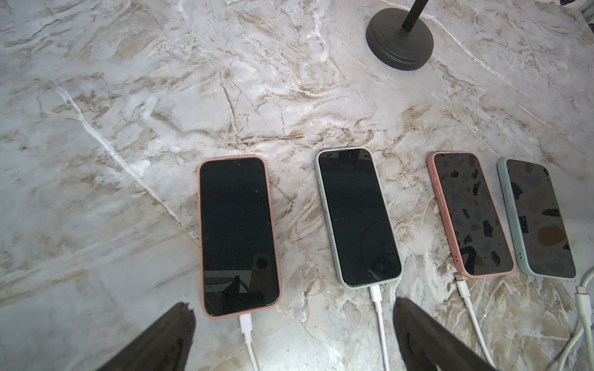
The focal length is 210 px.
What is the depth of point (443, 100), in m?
0.322
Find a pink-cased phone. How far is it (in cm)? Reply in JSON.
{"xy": [239, 234], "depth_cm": 20.7}
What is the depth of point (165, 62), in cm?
26.2
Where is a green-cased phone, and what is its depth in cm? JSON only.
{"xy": [358, 217], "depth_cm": 23.2}
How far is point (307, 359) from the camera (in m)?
0.195
